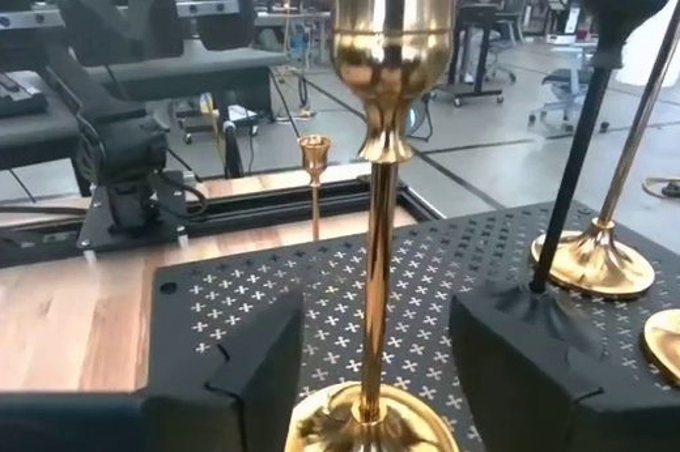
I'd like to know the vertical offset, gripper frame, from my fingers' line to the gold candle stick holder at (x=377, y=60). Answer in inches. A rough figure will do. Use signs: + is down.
-2

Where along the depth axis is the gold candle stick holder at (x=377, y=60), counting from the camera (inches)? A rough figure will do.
3

